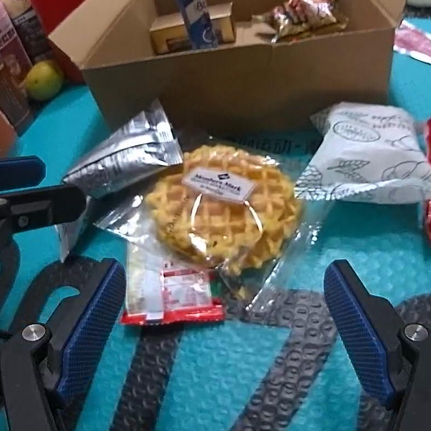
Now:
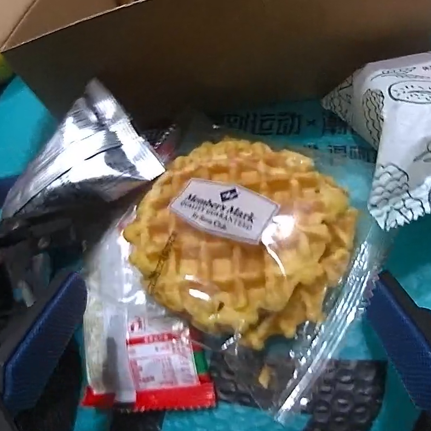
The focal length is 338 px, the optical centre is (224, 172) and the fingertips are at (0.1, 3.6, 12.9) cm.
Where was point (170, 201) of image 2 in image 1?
[182, 178]
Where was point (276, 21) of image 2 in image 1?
[278, 74]
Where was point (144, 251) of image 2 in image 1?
[164, 208]
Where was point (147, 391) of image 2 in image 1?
[173, 311]
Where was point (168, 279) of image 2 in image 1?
[181, 225]
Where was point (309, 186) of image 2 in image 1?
[273, 177]
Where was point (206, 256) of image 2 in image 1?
[207, 212]
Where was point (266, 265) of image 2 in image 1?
[246, 218]
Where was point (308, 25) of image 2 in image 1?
[298, 78]
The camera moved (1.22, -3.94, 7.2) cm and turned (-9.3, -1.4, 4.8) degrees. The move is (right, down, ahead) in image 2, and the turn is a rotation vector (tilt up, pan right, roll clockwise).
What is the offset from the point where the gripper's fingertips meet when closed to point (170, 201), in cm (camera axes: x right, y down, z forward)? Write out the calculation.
In image 1: (182, 178)
Lens distortion: small
Without the rotation = (182, 178) rotated by (9.3, 1.4, -4.8) degrees = (188, 126)
Parallax in y = 126 - 201 = -75 px
Pixels from centre = 126 - 172 = -46 px
Depth = (focal length * move down - pixels from centre * move ahead) / parallax = (338 * (-3.94) - (-46) * 7.2) / (-75) = (-1331.72 - (-331.2)) / (-75) = -1000.52 / (-75) = 13.3 cm
Right of the camera = (x - centre x) * depth / focal length = (170 - 224) * 13.3 / 338 = -2.1 cm
Down from the camera = (y - centre y) * depth / focal length = (201 - 172) * 13.3 / 338 = 1.1 cm
From the fingertips = (right, down, depth) - fingertips = (-2.1, 1.1, 13.3) - (0.1, 3.6, 12.9) = (-2.2, -2.5, 0.4) cm
Would closing now pinch that exact spot? no
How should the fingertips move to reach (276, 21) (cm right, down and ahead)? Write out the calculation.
In image 1: (278, 74)
Lens distortion: too large to triangulate
Estimated depth ~ 13.4 cm
Right of the camera ~ 2.2 cm
Down from the camera ~ -6.5 cm
From the fingertips = (right, down, depth) - fingertips = (2.2, -6.5, 13.4) - (0.1, 3.6, 12.9) = (2.1, -10.1, 0.5) cm
Would closing now pinch that exact spot? no
